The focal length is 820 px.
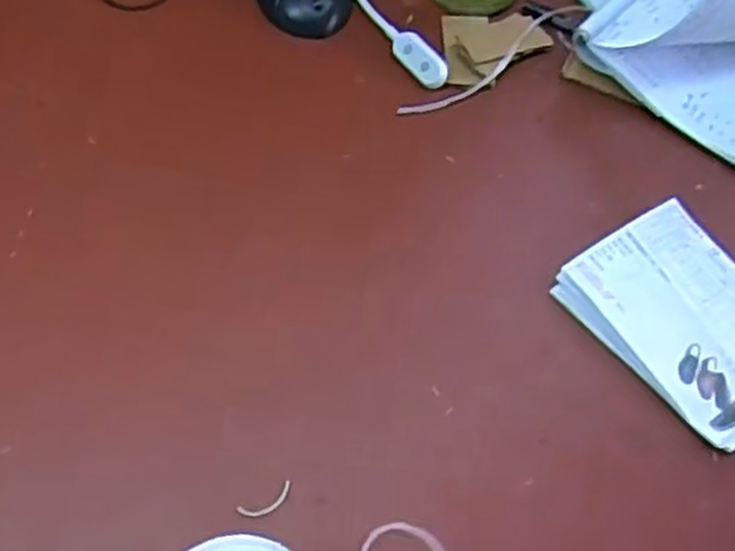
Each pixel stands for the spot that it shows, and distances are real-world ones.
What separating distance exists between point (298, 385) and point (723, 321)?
39.6 centimetres

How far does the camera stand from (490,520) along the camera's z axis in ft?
2.19

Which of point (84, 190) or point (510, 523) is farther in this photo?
point (84, 190)

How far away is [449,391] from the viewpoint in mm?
724

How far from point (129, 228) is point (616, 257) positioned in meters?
0.47

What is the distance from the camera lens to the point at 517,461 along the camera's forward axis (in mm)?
698

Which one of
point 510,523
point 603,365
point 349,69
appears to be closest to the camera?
point 510,523

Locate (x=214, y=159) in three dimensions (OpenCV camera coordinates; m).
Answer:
(-0.161, -0.123, 0.864)

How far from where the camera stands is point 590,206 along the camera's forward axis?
2.784 ft

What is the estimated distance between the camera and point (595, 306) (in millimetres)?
764

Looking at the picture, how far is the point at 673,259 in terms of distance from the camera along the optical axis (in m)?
0.79

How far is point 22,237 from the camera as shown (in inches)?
31.01

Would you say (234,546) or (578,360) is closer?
(234,546)

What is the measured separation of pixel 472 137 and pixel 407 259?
178 mm

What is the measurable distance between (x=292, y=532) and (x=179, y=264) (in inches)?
11.23

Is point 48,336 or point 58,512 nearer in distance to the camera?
point 58,512

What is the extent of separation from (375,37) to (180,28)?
224 millimetres

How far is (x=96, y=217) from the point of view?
31.96 inches

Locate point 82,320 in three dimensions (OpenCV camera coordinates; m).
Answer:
(-0.262, 0.041, 0.755)

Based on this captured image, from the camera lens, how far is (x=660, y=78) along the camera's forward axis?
925mm

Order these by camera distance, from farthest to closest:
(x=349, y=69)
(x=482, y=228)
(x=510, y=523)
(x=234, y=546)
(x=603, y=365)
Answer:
(x=349, y=69)
(x=482, y=228)
(x=603, y=365)
(x=510, y=523)
(x=234, y=546)

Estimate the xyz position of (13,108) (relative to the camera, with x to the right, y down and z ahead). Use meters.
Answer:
(-0.366, -0.173, 0.848)

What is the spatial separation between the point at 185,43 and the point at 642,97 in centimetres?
52.0
